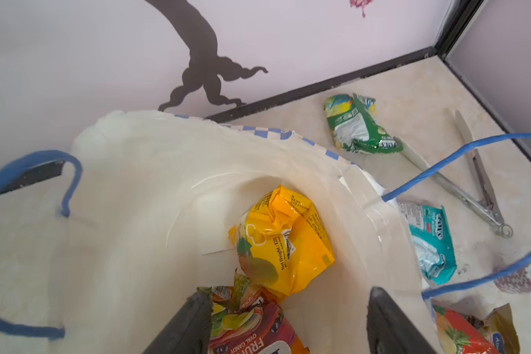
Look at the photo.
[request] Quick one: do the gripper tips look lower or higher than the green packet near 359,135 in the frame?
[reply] lower
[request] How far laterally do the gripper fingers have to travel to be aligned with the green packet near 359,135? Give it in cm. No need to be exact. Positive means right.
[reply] 14
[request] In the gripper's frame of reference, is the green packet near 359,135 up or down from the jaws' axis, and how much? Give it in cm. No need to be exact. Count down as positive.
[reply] 10
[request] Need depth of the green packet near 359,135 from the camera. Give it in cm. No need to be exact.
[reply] 50
